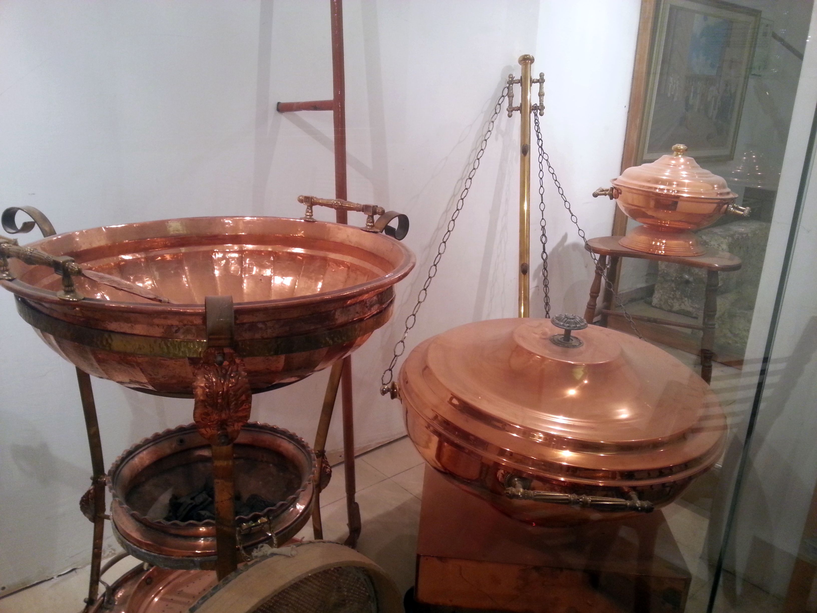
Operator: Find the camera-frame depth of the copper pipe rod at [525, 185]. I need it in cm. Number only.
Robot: 132.3
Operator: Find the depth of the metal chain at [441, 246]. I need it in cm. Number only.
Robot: 142.7
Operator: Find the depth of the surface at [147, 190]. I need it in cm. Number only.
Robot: 104.0
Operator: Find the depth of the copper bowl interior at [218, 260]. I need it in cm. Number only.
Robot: 95.5
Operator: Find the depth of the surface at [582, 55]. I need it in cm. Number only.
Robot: 153.0
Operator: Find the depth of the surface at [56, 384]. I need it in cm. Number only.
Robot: 105.2
